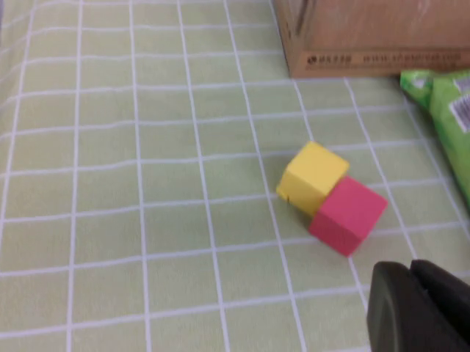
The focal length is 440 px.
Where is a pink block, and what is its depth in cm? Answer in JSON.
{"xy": [343, 223], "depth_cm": 29.7}
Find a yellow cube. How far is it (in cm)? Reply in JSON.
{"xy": [311, 176], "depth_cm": 31.6}
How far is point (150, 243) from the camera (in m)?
0.316
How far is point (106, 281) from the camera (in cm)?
29.9
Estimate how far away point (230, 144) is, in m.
0.372
